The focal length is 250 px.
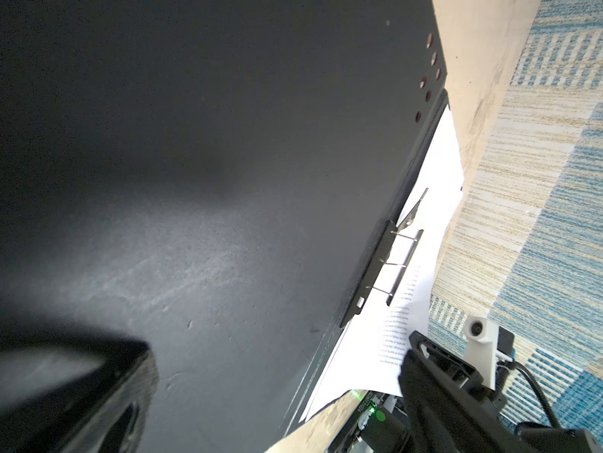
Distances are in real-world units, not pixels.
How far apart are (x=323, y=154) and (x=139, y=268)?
85 millimetres

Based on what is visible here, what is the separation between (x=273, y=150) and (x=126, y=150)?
0.049 m

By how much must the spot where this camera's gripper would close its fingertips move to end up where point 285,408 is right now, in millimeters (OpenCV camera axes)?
(-4, 83, 104)

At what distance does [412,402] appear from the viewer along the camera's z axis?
0.312 feet

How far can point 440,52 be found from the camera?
172mm

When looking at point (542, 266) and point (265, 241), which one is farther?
point (542, 266)

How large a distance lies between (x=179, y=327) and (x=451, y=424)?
0.091 meters

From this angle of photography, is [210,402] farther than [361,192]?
No

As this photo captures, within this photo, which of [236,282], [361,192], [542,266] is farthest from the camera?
[542,266]

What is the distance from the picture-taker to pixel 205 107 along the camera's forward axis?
2.75 inches

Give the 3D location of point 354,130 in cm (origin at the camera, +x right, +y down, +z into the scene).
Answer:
(2.6, -4.5, 12.8)

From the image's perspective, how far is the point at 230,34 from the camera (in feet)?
0.224

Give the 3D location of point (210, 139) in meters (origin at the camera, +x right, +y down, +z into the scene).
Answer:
(-0.028, -0.025, 0.074)

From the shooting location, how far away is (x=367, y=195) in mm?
165

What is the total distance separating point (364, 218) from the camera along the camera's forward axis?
0.174 m

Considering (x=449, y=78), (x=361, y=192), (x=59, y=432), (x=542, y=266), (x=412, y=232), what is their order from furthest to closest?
(x=542, y=266)
(x=412, y=232)
(x=449, y=78)
(x=361, y=192)
(x=59, y=432)

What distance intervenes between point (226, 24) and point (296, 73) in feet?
0.096

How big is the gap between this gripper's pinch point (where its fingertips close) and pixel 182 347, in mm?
38

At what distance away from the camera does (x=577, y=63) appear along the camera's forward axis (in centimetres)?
41.0

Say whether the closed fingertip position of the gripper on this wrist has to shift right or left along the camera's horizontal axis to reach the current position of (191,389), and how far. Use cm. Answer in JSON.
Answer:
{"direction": "left", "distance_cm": 4.1}

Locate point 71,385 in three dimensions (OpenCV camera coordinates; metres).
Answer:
(-0.067, 0.043, 0.069)

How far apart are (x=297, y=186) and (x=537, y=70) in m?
0.549

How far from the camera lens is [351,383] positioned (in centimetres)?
32.0

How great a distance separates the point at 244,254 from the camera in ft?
0.336

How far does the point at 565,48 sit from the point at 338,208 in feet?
1.722

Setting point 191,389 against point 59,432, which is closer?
point 59,432

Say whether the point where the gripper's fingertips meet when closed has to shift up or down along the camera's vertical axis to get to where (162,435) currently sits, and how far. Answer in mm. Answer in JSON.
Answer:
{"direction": "down", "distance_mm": 35}
